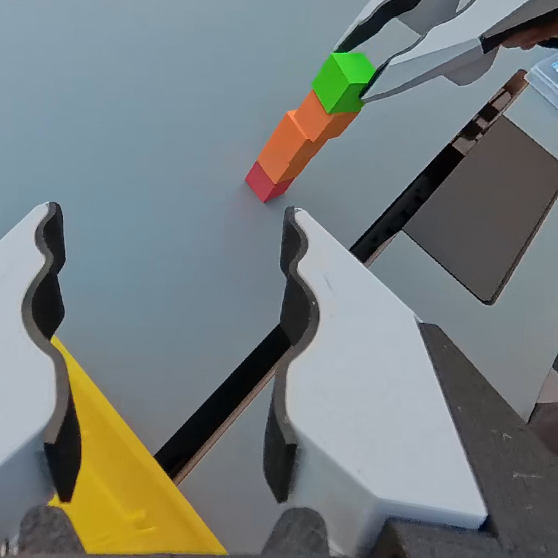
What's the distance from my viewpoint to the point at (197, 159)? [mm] 387 millimeters
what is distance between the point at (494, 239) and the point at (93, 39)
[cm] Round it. 40 centimeters
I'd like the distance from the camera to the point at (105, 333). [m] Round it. 0.29 meters
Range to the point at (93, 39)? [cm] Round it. 39 centimeters
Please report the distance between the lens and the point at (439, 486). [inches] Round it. 3 inches
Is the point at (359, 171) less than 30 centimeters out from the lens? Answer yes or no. no
